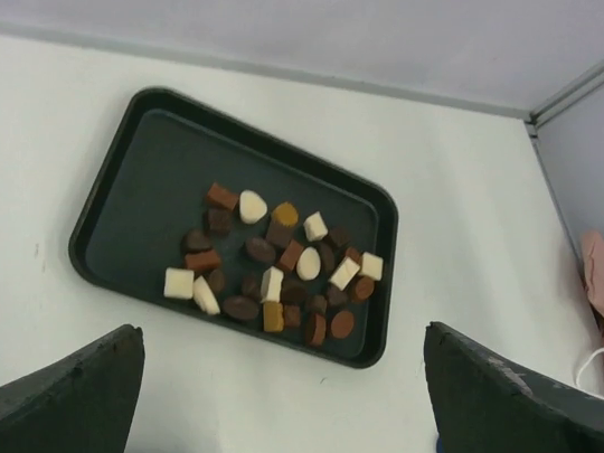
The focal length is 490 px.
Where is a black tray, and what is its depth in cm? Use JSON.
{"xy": [183, 148], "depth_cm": 53.9}
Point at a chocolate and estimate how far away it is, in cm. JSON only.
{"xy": [258, 248], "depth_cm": 51.6}
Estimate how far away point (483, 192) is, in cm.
73.8
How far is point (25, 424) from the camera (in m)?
0.08
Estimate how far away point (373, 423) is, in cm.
52.5
